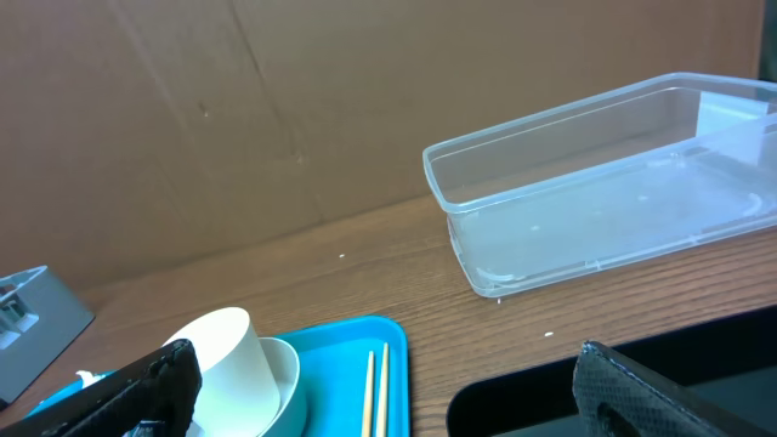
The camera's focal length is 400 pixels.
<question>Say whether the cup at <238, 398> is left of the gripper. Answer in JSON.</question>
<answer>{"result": true}</answer>
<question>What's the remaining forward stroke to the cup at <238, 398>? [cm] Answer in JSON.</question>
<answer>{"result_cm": 12.6}</answer>
